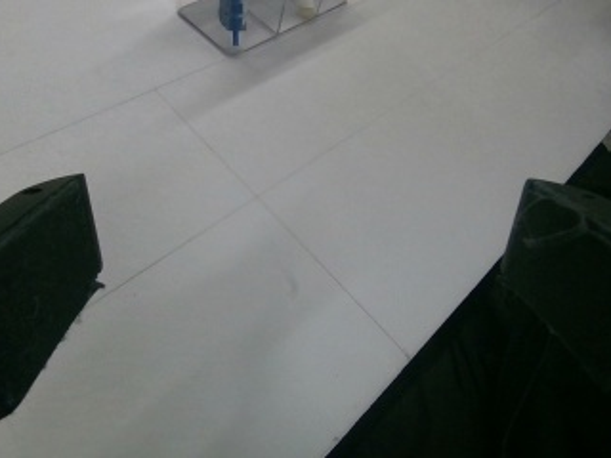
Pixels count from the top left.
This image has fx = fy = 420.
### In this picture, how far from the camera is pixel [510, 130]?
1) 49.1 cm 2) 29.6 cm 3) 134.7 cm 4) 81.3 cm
2

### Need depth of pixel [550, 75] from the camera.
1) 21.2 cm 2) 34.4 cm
2

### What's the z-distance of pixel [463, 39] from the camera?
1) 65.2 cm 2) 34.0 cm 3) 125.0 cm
2

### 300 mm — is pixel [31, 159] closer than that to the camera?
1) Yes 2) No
1

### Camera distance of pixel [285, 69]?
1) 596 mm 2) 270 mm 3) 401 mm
2

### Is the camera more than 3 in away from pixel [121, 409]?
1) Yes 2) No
1

